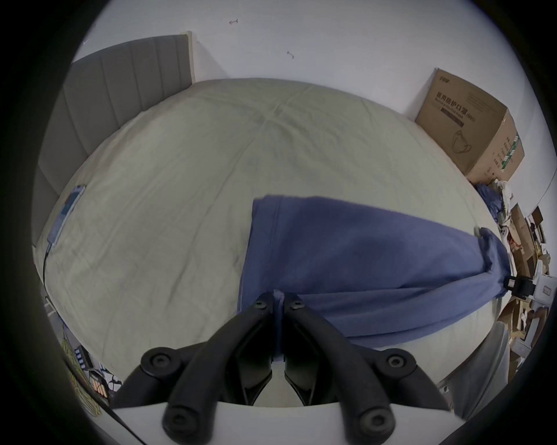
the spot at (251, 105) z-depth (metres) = 0.364
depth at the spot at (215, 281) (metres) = 0.128
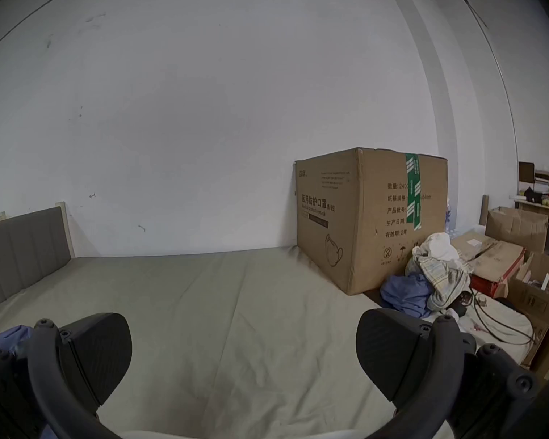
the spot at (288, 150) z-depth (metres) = 1.152
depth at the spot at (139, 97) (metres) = 0.883
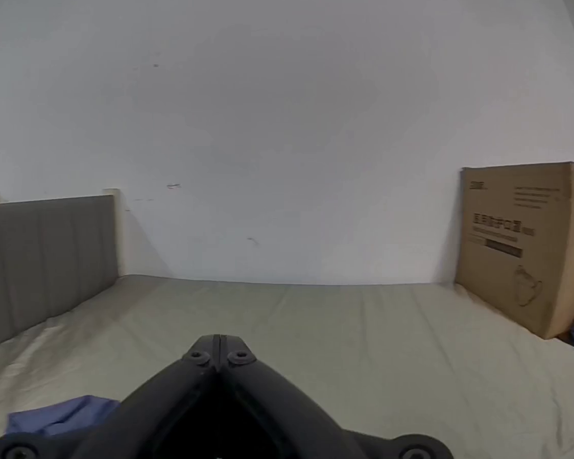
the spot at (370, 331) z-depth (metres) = 0.775
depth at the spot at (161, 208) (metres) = 1.135
